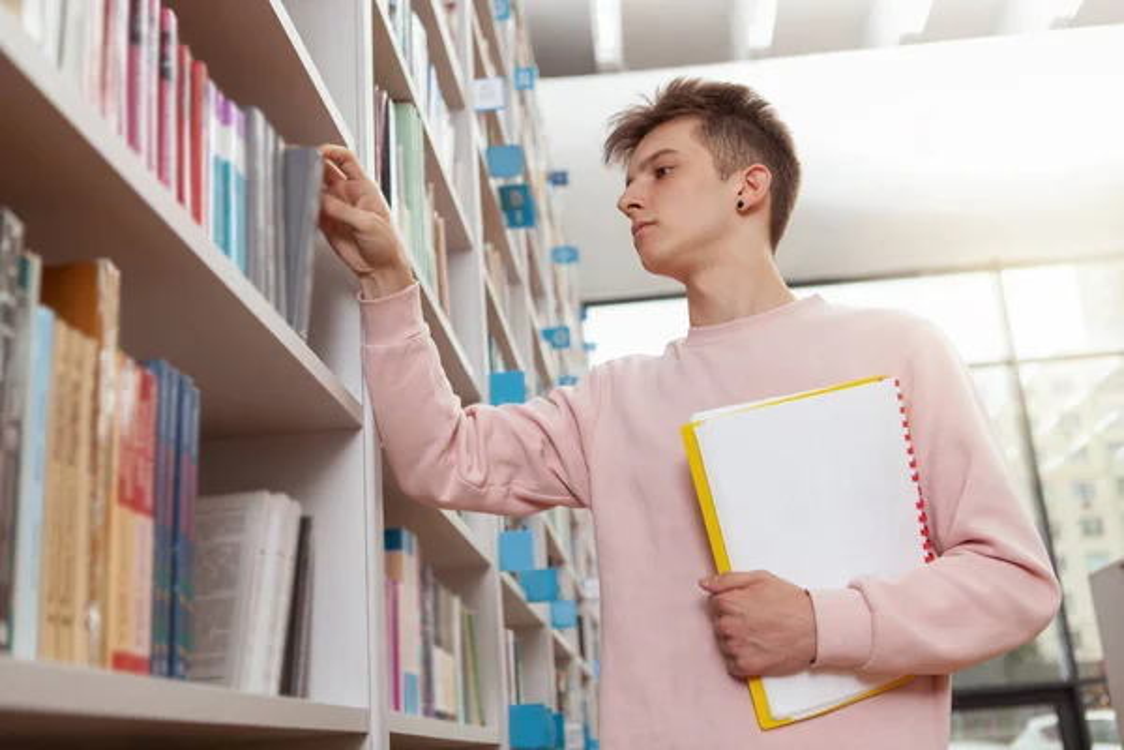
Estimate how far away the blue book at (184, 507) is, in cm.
90.5
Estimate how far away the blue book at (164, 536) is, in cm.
86.9
